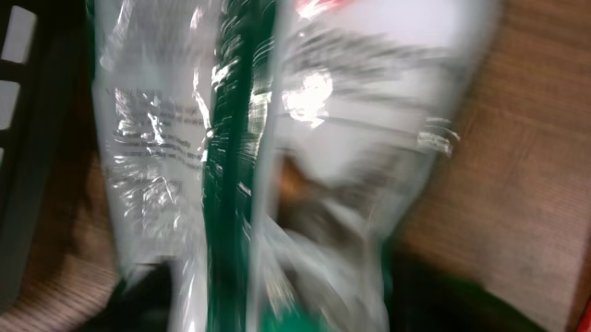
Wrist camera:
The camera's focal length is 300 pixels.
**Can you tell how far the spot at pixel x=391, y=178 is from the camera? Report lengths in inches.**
The depth is 7.5 inches.

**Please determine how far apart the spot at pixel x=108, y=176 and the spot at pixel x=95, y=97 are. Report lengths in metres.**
It comes to 0.055 metres.

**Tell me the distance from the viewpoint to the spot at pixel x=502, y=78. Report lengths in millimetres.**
Roughly 179 millimetres from the viewpoint.

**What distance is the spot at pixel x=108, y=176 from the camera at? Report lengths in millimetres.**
It's 209 millimetres away.

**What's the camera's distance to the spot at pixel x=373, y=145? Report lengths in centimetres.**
Around 19.0 centimetres.

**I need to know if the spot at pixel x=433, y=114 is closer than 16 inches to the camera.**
Yes.

